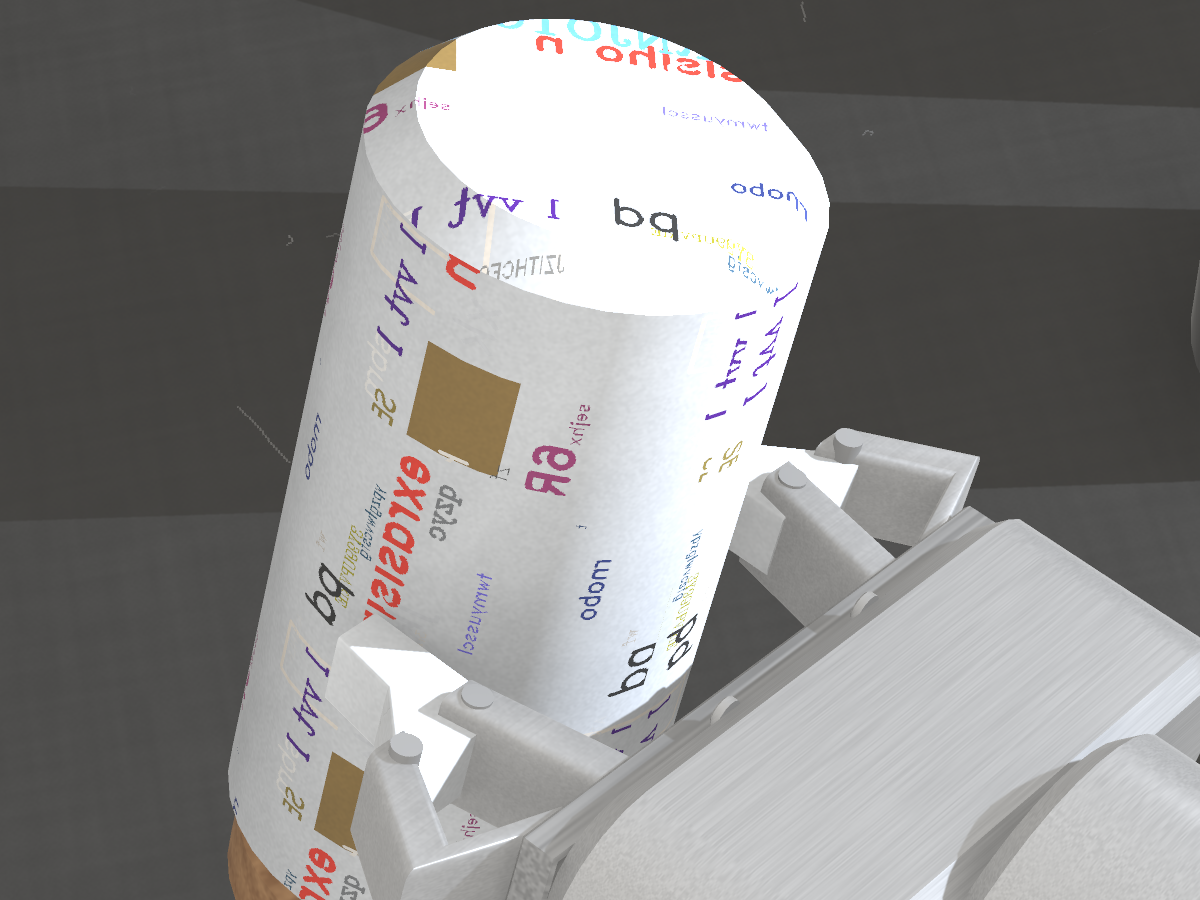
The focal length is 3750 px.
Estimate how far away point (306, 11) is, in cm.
105.7
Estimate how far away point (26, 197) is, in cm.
101.8
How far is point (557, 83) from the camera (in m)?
0.512
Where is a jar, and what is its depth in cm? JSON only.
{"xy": [524, 406], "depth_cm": 49.5}
